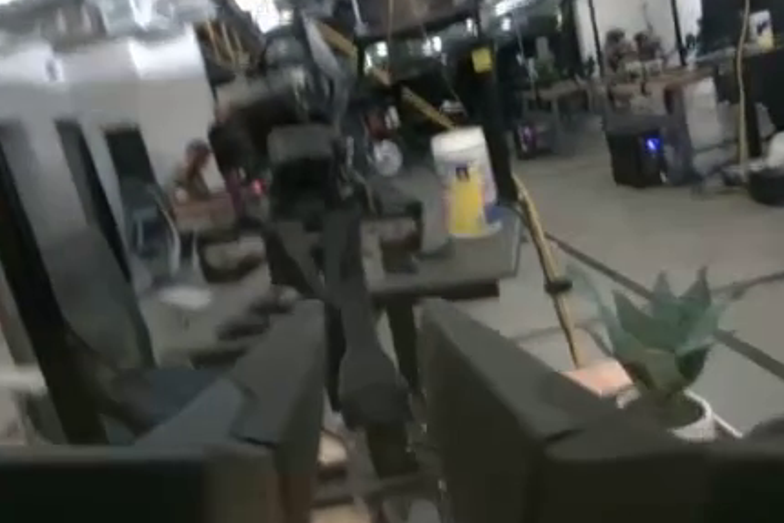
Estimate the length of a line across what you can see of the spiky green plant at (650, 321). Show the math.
True size ≈ 12.1 cm
Edges: (609, 344), (710, 290)
Size in pixels = √((710 - 609)² + (344 - 290)²) = 115 px
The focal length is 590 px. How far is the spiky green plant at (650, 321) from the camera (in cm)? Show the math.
Distance = focal length · true size / size in pixels = 590 · 12.1 / 115 = 62.1 cm
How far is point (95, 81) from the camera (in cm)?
474.6
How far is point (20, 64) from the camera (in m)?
4.589
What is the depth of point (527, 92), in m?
5.587
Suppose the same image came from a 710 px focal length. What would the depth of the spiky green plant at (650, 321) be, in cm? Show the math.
Distance = focal length · true size / size in pixels = 710 · 12.1 / 115 = 74.7 cm
